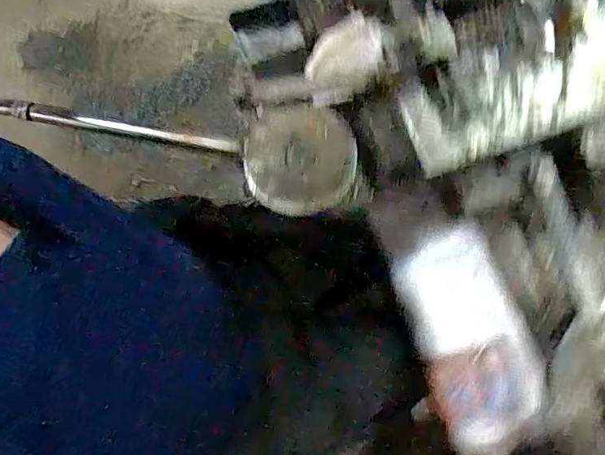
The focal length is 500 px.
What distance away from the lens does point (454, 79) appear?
1.350 feet

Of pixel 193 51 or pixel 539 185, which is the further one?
pixel 193 51

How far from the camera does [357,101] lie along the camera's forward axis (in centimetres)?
46.5

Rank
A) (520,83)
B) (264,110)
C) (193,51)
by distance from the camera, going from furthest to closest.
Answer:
1. (193,51)
2. (264,110)
3. (520,83)

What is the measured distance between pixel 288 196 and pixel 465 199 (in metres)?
0.176

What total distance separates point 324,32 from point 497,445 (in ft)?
1.792

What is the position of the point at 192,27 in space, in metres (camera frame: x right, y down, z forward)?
(-0.305, -0.555, 1.419)

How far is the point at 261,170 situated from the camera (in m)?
0.458

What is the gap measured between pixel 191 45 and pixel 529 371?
1.225 meters

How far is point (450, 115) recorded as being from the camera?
424 millimetres

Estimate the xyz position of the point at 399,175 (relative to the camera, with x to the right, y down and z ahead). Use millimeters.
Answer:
(93, -50, 475)

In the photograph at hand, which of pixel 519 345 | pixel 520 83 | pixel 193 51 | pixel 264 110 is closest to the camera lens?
pixel 520 83

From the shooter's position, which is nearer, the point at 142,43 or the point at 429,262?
the point at 429,262

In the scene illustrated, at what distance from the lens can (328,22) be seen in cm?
68.4

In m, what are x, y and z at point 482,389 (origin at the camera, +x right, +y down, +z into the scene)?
(0.200, 0.180, 0.547)

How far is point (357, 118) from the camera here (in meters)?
0.461

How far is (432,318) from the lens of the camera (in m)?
0.577

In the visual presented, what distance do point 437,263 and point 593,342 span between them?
190 millimetres

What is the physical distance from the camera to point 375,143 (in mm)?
459

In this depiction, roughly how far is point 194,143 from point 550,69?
1.057 ft

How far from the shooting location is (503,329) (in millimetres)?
530

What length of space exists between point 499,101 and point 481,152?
0.155ft
